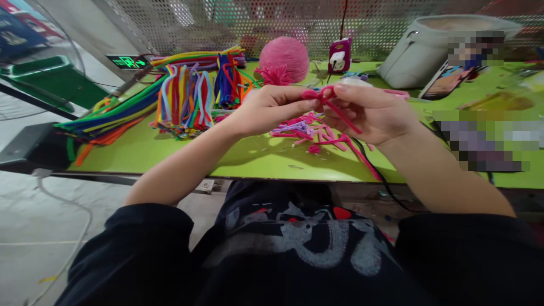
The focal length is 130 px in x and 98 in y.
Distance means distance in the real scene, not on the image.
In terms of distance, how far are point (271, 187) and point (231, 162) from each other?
0.169 m

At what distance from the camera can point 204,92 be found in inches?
13.68

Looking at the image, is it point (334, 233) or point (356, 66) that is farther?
point (356, 66)

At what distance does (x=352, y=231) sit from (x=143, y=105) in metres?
0.549

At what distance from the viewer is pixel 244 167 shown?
0.839 ft

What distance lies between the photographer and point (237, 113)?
0.534ft

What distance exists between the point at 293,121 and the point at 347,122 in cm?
16.4

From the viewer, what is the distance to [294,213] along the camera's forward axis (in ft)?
0.912

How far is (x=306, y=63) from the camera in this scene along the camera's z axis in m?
0.401

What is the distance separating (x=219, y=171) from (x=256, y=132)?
0.143 metres

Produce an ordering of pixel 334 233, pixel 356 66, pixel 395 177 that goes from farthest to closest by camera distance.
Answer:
pixel 356 66
pixel 395 177
pixel 334 233

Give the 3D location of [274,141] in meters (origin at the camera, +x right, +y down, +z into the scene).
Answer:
(-0.001, -0.036, 0.292)

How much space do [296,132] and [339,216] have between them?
236mm

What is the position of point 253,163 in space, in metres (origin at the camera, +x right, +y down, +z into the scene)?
(-0.041, 0.025, 0.259)

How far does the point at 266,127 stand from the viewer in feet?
0.532

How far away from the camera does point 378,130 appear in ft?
0.549

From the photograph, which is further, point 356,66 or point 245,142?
point 356,66

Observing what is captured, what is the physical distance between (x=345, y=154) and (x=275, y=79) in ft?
1.066

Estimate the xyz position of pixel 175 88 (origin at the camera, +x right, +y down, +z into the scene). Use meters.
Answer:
(-0.245, -0.215, 0.329)

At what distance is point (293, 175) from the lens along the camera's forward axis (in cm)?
24.5

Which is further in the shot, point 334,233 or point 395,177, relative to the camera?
point 395,177

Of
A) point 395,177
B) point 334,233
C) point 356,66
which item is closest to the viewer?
point 334,233

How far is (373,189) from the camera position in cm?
100.2
